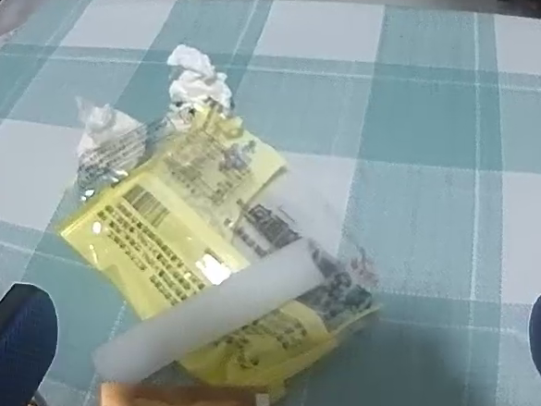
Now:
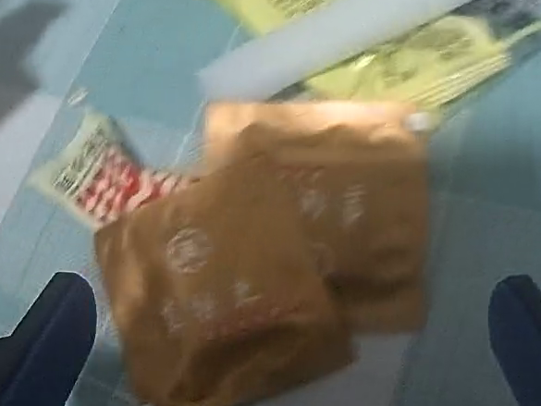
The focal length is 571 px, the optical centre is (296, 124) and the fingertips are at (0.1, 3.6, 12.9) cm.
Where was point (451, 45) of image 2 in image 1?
[292, 333]
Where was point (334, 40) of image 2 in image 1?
[197, 330]
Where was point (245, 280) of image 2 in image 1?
out of view
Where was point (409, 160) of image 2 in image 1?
out of view
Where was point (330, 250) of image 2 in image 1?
out of view
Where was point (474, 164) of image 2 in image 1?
out of view
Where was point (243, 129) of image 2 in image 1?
[130, 404]
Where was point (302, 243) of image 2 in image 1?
out of view
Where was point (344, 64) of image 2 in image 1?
[207, 347]
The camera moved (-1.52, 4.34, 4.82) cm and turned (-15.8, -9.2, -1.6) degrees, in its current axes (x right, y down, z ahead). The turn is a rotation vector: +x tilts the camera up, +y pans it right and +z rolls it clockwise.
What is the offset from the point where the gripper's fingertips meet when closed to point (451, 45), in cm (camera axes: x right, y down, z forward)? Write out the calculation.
In image 1: (292, 333)
Lens distortion: too large to triangulate
Estimated depth ≈ 16.2 cm
Right of the camera ≈ 4.6 cm
Down from the camera ≈ -2.3 cm
From the fingertips = (right, down, depth) − fingertips = (4.6, -2.3, 16.2) − (0.1, 3.6, 12.9) = (4.5, -5.9, 3.3) cm
If I closed now, would that point be between the fingertips? no
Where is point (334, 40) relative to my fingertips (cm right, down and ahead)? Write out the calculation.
In image 1: (197, 330)
Lens distortion: too large to triangulate
Estimated depth ≈ 17.0 cm
Right of the camera = (x − centre x) × depth / focal length = (334 − 296) × 17.0 / 571 = 1.1 cm
Down from the camera = (y − centre y) × depth / focal length = (40 − 124) × 17.0 / 571 = -2.5 cm
From the fingertips = (right, down, depth) − fingertips = (1.1, -2.5, 17.0) − (0.1, 3.6, 12.9) = (1.0, -6.1, 4.1) cm
If I closed now, would that point be between the fingertips? no
